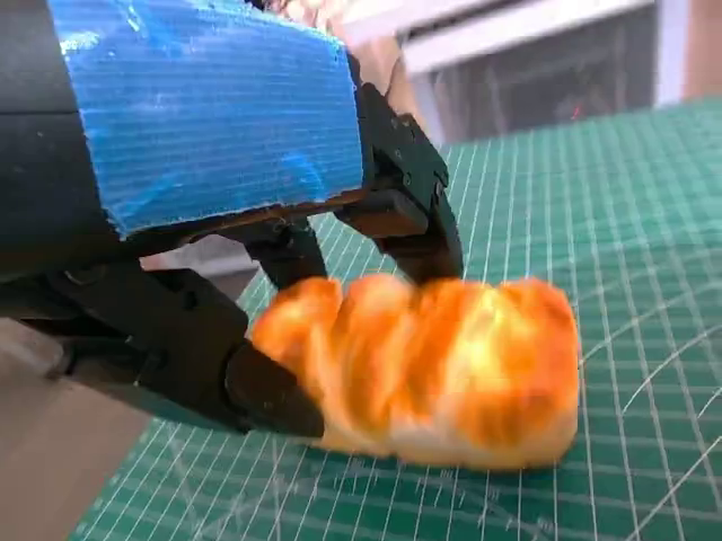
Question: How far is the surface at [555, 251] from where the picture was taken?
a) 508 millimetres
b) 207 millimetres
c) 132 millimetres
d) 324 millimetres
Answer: b) 207 millimetres

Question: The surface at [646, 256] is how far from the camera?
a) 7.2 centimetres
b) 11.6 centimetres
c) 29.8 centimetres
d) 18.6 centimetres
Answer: d) 18.6 centimetres

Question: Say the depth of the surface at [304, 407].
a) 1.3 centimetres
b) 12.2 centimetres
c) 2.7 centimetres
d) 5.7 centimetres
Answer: b) 12.2 centimetres

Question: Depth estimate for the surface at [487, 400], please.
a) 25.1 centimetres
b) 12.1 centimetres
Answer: b) 12.1 centimetres

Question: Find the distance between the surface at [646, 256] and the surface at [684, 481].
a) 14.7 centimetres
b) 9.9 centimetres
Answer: b) 9.9 centimetres

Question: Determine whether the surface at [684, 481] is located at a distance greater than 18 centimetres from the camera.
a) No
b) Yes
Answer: a) No

